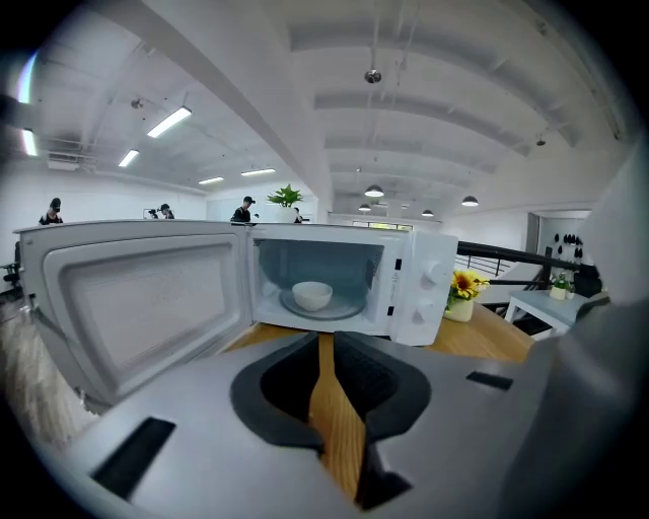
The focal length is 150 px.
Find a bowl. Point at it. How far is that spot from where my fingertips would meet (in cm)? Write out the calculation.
Where the fingertips would meet: at (336, 330), depth ≈ 11.0 cm
Bowl: at (311, 295), depth ≈ 38.3 cm
Forward = object depth − fingertip depth = 38.3 − 11.0 = 27.3 cm
Right of the fingertips ≈ -4.5 cm
Down from the fingertips ≈ 3.8 cm
Straight-line distance = √(forward² + right² + down²) = √(27.3² + (-4.5)² + 3.8²) = 27.9 cm
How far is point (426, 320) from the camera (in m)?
0.275
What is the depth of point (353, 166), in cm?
438.0
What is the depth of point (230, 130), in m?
2.455
